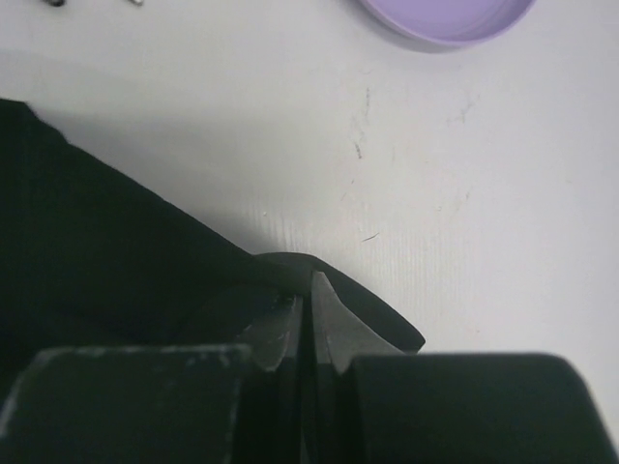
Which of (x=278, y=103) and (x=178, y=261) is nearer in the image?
(x=178, y=261)

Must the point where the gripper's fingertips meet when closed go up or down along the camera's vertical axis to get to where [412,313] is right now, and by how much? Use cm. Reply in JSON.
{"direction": "down", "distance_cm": 4.5}

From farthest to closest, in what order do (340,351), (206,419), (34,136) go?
(34,136), (340,351), (206,419)

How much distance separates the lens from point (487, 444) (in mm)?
29

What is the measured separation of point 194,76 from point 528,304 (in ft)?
1.103

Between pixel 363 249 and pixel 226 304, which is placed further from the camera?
pixel 363 249

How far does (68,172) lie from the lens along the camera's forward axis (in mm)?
232

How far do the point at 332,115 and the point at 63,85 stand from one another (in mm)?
180

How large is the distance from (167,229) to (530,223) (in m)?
0.305

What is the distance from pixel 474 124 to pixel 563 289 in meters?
0.178

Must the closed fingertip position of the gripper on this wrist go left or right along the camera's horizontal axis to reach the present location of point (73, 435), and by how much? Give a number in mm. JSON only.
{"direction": "left", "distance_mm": 17}

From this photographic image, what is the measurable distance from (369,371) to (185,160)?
252 mm

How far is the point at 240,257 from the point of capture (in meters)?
0.253

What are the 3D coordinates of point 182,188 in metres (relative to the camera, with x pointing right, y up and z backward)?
(-0.088, 0.033, -0.259)

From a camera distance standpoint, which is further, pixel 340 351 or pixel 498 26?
pixel 498 26

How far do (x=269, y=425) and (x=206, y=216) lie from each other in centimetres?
22.2

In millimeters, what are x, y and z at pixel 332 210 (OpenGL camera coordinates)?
(16, 21, -288)

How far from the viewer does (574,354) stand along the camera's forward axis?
1.172ft

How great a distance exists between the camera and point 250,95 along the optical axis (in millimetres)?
268

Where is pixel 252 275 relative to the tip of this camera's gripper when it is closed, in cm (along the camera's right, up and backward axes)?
(-3.7, -0.8, -10.2)

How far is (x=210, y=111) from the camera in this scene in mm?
262

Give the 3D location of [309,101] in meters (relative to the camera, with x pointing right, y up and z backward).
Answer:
(-0.001, 0.101, -0.279)

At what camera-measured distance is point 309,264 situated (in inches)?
11.19

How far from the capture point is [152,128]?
252 mm

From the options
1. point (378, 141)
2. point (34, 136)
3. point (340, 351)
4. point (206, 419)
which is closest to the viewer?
point (206, 419)

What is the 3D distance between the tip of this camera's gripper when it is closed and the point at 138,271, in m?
0.137

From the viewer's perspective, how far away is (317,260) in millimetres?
287
